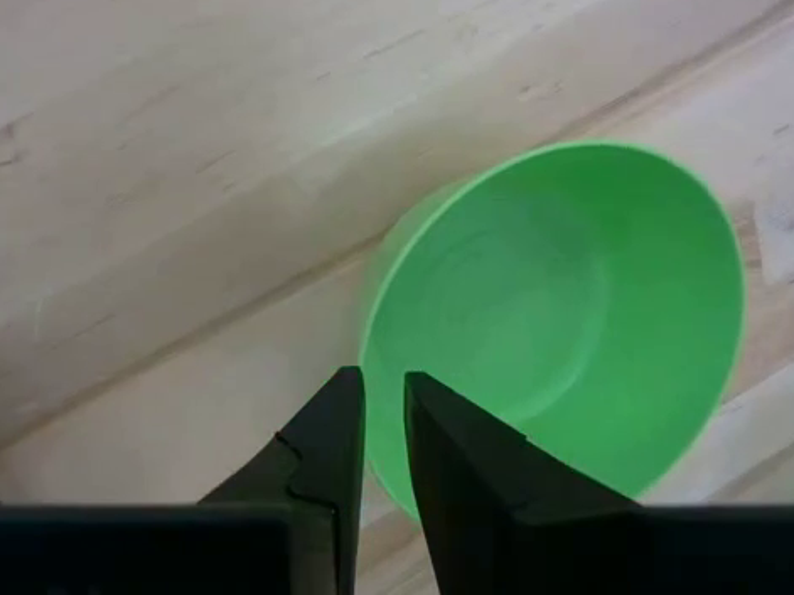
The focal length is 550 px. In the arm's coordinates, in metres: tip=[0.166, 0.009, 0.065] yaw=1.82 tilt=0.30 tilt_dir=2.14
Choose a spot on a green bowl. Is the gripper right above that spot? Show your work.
Green bowl: at (557, 280)
Where the gripper would land: (306, 304)
Error right in the picture: about 0.086 m
Error up in the picture: about 0.004 m
Picture right, in the arm's axes = (cos(yaw), sin(yaw)) = (cos(1.82), sin(1.82)) = (-0.247, 0.969)
Picture up, in the arm's axes = (-sin(yaw), cos(yaw)) = (-0.969, -0.247)
Move = error right * picture right + error up * picture up = 0.086 * (-0.247, 0.969) + 0.004 * (-0.969, -0.247) = (-0.025, 0.082) m
Target = tip + move = (0.166, 0.009) + (-0.025, 0.082) = (0.141, 0.091) m
Length of the move = sqrt((-0.025)^2 + 0.082^2) = 0.086 m
Lined up (within 0.02 m)? 0.086 >= 0.02, so no
